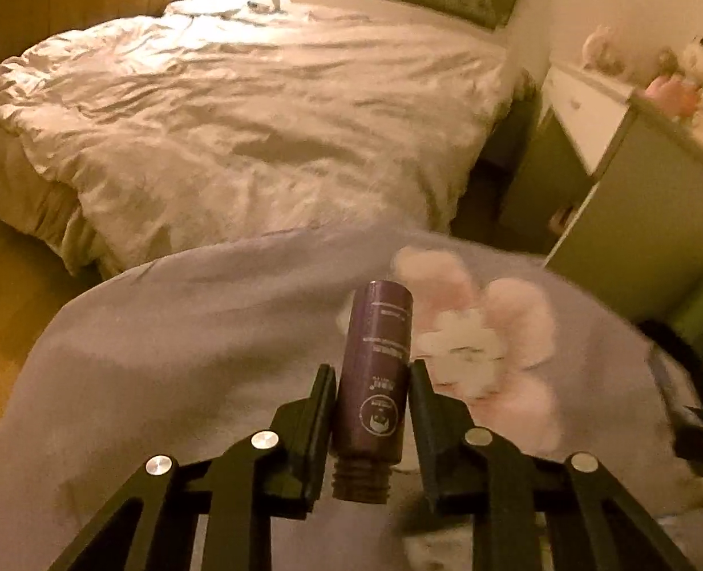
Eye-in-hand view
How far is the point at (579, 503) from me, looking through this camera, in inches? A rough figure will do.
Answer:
About 2 in.
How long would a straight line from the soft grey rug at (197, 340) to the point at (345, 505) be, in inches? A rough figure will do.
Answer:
About 4 in.
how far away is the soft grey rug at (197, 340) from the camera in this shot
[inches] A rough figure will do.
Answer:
About 7 in.
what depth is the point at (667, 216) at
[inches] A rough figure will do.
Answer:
About 17 in.
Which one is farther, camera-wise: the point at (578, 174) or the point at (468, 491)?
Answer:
The point at (578, 174).
